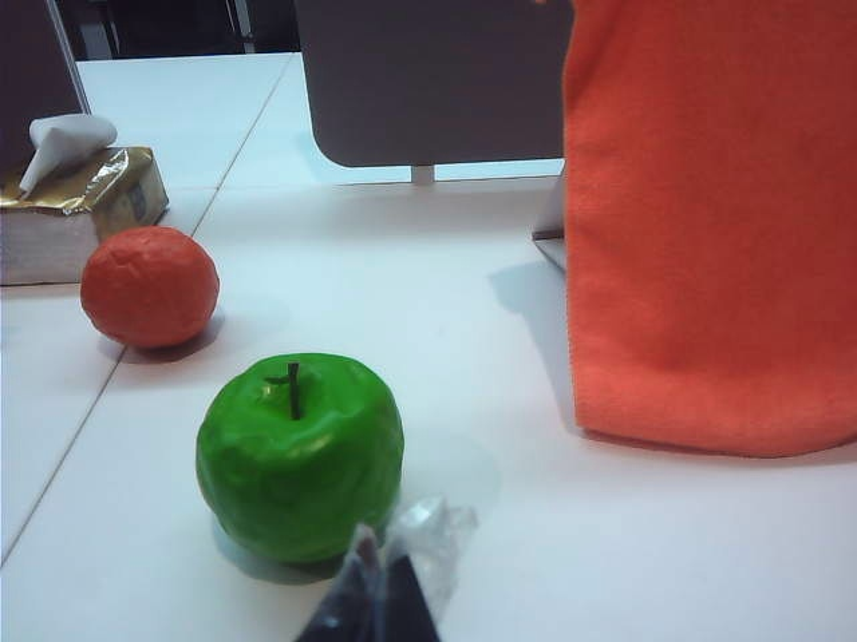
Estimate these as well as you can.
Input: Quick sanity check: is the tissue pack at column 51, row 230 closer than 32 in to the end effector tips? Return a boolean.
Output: true
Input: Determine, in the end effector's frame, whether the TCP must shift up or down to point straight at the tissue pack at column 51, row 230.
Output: down
